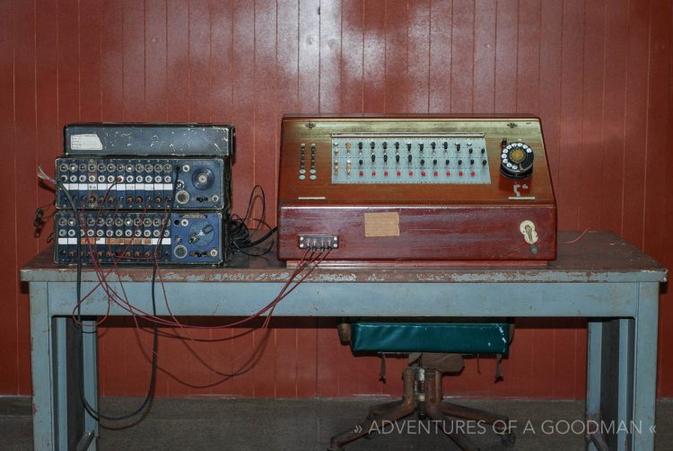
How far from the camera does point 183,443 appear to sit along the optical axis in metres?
3.53

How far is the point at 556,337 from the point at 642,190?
0.71 metres

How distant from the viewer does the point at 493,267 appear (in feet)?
9.07

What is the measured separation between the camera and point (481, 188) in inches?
112

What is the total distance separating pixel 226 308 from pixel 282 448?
3.28ft

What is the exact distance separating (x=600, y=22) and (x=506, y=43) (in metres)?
0.39

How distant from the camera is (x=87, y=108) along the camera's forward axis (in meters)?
3.75

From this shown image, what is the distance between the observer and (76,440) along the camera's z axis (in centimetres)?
317

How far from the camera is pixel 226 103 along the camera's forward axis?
3.76m

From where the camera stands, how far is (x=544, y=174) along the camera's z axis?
288cm

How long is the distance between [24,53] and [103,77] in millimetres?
332

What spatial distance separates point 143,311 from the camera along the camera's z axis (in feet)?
8.87

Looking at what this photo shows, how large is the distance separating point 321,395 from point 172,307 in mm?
1377

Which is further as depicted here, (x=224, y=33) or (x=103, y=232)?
(x=224, y=33)

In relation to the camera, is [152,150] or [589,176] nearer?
[152,150]

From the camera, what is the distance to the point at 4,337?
387 cm

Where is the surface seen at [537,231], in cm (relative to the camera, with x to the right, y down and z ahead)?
(61, 2, 275)

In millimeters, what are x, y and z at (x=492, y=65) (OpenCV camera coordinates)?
(637, -655, 3723)

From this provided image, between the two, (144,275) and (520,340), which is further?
(520,340)

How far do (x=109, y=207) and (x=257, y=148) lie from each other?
113cm

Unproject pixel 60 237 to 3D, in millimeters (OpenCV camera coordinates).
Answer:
(-833, 37, 2746)
